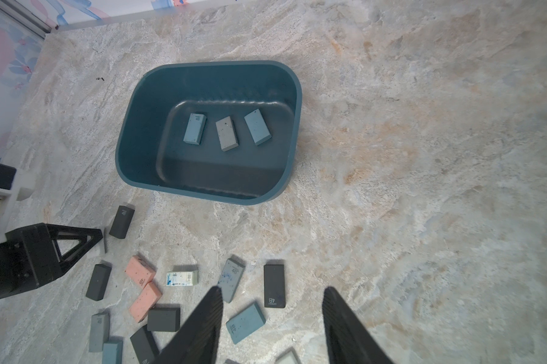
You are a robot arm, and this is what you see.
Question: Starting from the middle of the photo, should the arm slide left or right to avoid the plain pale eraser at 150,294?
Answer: right

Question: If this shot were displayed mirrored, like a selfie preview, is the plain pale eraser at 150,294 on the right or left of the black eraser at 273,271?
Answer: right

